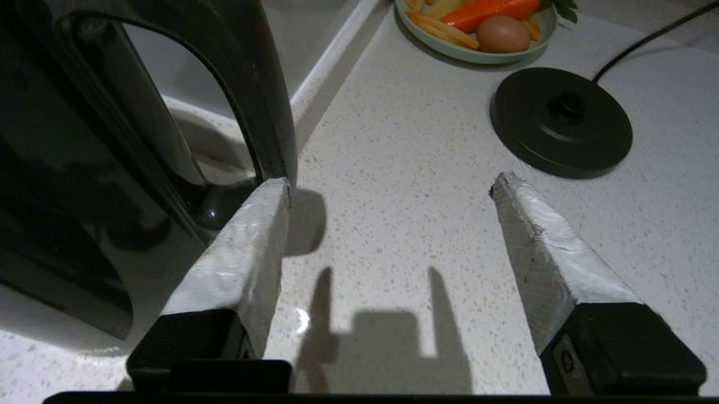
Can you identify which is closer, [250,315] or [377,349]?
[250,315]

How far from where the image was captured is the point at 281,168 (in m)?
0.16

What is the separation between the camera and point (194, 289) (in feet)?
0.28

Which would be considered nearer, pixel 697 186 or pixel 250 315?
pixel 250 315

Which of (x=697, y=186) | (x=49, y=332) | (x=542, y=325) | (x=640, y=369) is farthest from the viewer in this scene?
(x=697, y=186)

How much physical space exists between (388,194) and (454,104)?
131 millimetres

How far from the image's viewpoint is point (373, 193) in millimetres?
311

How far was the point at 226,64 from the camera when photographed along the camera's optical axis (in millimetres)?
118

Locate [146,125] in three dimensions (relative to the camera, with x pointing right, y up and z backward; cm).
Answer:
(-8.6, 3.2, -14.7)

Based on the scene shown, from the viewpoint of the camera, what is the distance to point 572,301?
82 millimetres

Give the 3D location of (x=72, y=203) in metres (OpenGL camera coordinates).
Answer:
(-0.105, 0.000, -0.132)

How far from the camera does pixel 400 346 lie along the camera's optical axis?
25.2 centimetres

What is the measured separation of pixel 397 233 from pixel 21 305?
22.5cm

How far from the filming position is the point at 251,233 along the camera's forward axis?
10.1 centimetres

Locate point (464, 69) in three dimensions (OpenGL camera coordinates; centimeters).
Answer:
(11.5, 14.9, -39.7)

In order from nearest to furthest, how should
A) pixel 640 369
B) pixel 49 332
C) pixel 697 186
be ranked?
pixel 640 369, pixel 49 332, pixel 697 186

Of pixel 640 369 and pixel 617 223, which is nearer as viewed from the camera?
pixel 640 369

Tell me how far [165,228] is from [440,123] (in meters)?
0.26

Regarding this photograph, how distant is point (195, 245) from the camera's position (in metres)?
0.20

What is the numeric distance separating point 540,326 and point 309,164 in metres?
0.25

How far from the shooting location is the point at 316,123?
1.117ft

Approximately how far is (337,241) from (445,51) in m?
0.24

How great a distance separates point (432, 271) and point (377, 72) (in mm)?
221
